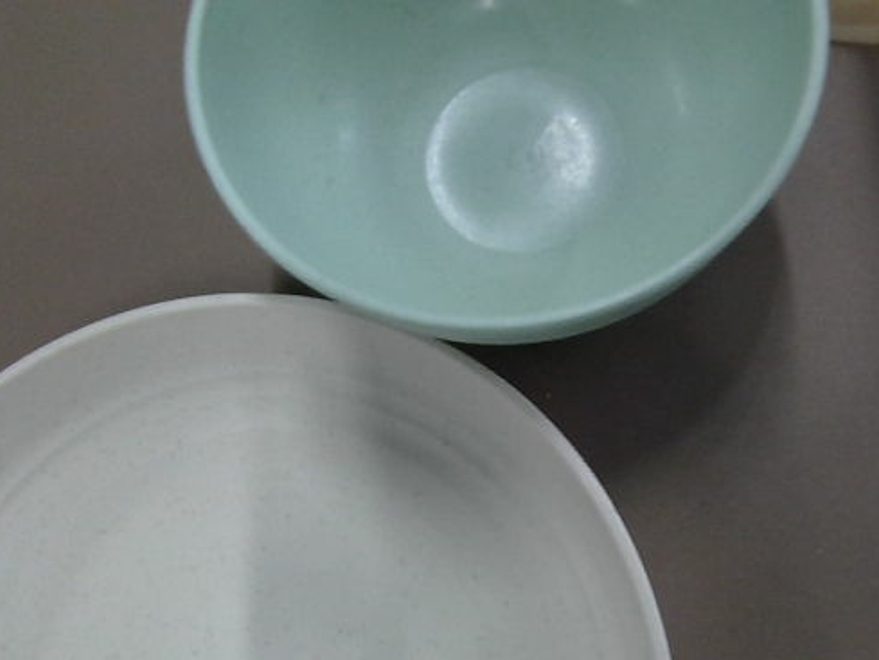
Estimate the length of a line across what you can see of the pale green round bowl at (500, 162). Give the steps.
Physical span ≈ 11.6 cm
Opposite edges: (209, 171), (786, 171)
Apparent span = 786 - 209 = 577 px
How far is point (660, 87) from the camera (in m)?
0.211
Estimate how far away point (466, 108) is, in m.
0.221
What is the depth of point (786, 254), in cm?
21.6
